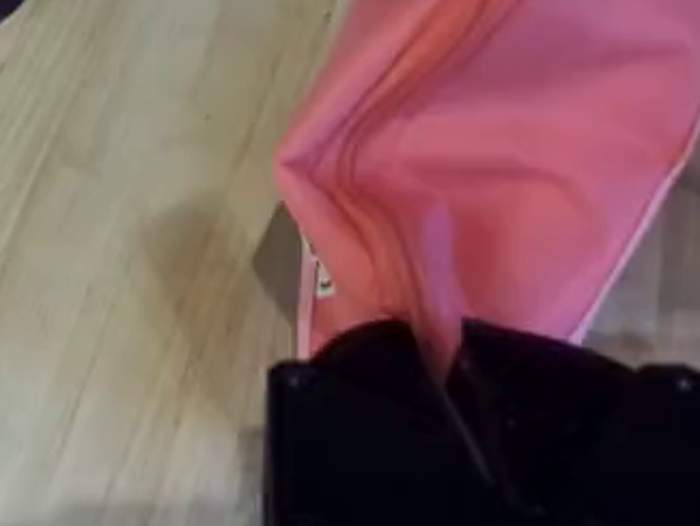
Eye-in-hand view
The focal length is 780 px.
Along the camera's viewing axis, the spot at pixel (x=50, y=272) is 270 millimetres out.
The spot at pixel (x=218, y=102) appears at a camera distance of 306 millimetres.
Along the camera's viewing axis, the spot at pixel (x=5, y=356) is 256 millimetres out.
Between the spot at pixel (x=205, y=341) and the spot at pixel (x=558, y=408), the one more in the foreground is the spot at pixel (x=558, y=408).
